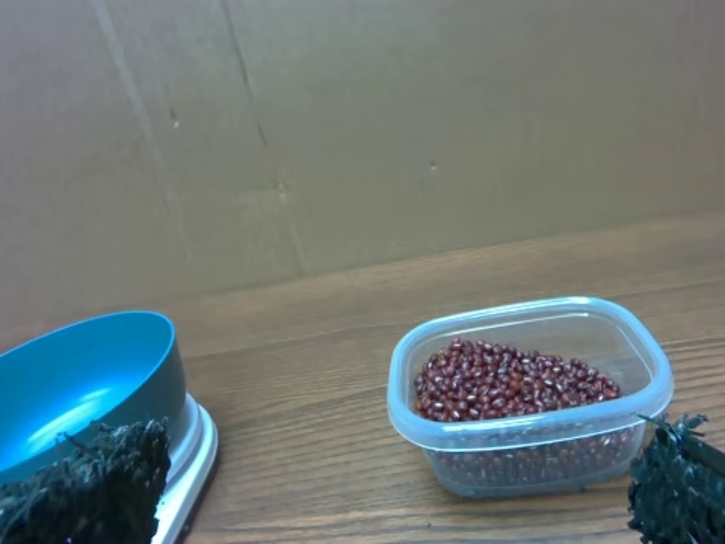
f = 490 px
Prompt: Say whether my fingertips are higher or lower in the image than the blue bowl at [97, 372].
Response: In the image, the fingertips appear lower than the blue bowl at [97, 372].

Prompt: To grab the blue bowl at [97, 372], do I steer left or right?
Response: From what I can see, left.

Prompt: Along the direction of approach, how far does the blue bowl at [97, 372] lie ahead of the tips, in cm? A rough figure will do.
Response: 25 centimeters in the pointing direction.

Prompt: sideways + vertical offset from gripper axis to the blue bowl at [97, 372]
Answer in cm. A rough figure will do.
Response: Shift 25 centimeters left and 17 centimeters down.

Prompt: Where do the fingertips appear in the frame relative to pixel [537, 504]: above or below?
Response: The fingertips appear above pixel [537, 504] in the frame.

